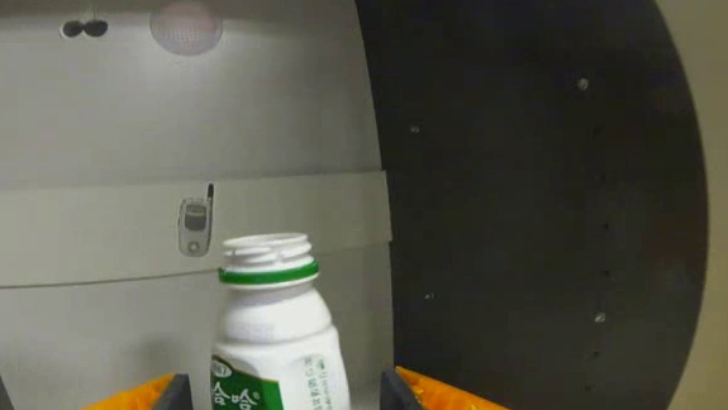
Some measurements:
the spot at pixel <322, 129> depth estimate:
354 mm
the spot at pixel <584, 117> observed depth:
221 mm
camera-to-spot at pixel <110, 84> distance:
244 mm
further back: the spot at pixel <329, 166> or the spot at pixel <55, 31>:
the spot at pixel <329, 166>
